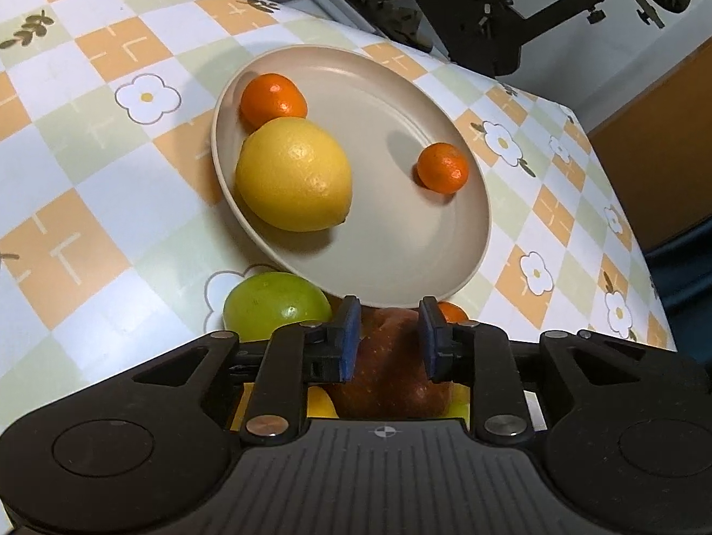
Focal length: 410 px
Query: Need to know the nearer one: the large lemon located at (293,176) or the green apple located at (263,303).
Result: the green apple
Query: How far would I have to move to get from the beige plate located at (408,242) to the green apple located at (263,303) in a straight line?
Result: 4.9 inches
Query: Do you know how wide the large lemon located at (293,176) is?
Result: 2.2 inches
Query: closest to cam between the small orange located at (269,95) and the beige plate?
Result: the small orange
